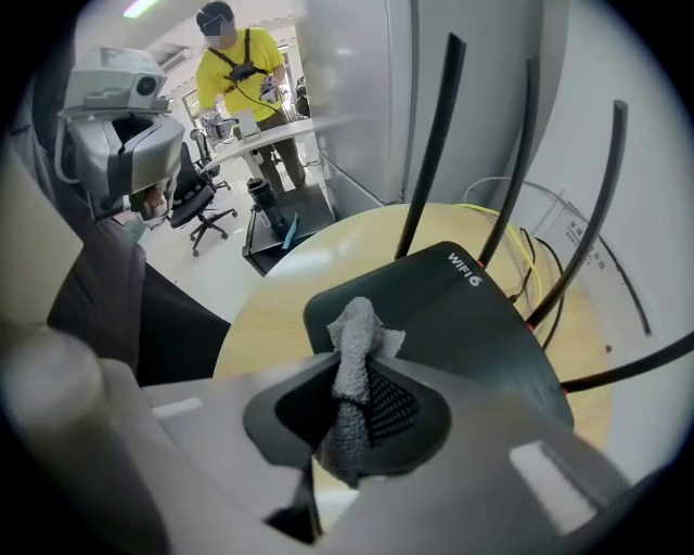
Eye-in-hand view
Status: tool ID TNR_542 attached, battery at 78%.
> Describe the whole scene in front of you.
Your gripper is holding a piece of grey cloth over a round wooden table, where a black router with several antennas sits. In the background, a person in a yellow shirt stands by a white table, with a black office chair nearby. Another gripper-like device with a camera on top is visible at the upper left.
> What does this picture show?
It shows a gripper pinching a grey cloth beside a black WiFi router on a wooden table, with a person in a yellow shirt working in the room behind.
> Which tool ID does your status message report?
TNR_542
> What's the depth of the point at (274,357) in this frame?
Roughly 6.0 in
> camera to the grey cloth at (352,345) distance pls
Roughly 3.9 in
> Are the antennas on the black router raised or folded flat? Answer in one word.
Raised
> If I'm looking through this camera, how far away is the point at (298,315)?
Roughly 7.0 in
